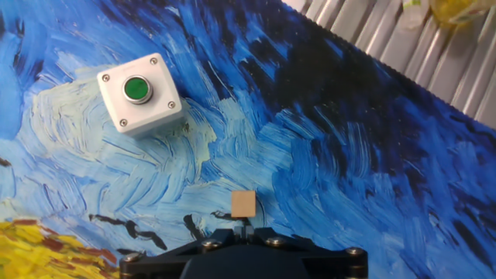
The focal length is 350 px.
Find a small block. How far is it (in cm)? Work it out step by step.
Location: (243, 198)
Edge pixels: (243, 191), (243, 217)
Size in pixels = 217 - 191 = 26 px
True size ≈ 3.0 cm
Distance from the camera = focal length * true size / size in pixels = 350 * 3.0 / 26 = 40.4 cm
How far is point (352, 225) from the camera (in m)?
0.45
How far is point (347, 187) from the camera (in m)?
0.45
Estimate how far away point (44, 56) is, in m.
0.43
